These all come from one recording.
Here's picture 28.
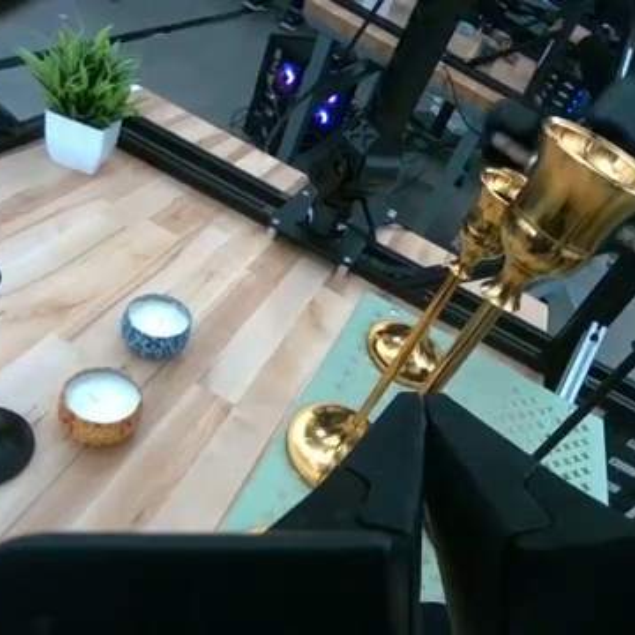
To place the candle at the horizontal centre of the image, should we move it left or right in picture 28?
right

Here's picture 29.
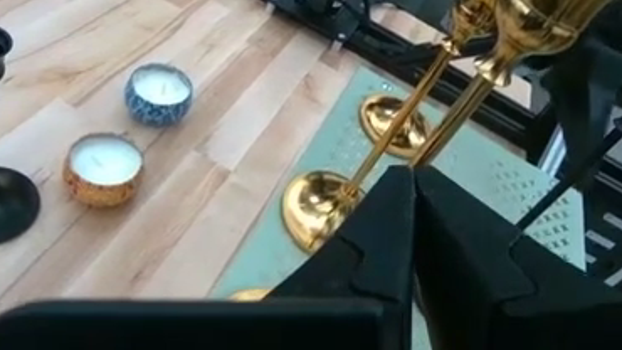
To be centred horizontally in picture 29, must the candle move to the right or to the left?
right

